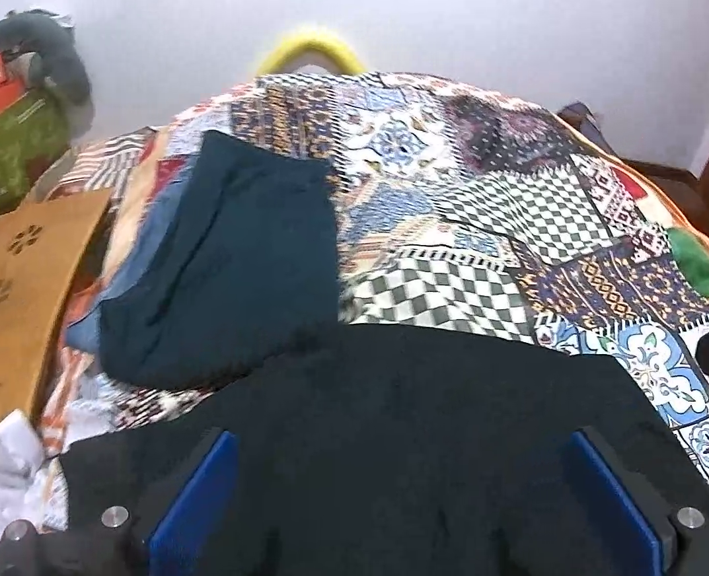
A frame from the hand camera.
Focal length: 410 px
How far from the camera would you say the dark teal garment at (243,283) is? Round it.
41 centimetres

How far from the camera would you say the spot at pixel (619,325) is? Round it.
36 centimetres

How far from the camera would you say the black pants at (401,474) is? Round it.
20 centimetres

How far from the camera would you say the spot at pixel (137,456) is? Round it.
25 centimetres

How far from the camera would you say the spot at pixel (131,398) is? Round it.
33 centimetres

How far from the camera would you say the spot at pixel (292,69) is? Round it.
129 centimetres

